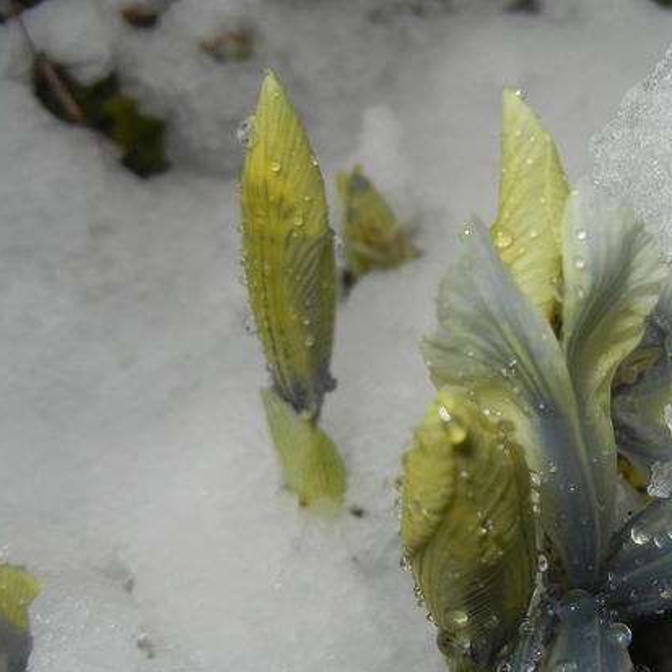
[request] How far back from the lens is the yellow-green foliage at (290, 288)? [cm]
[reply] about 17.1 centimetres
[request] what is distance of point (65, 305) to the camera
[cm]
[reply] about 22.6 centimetres
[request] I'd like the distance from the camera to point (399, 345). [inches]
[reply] about 9.0 inches
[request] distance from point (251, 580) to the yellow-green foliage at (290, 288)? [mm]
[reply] about 48 millimetres
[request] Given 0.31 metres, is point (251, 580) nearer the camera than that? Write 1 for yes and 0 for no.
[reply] 1
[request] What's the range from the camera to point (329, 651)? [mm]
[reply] about 188 millimetres
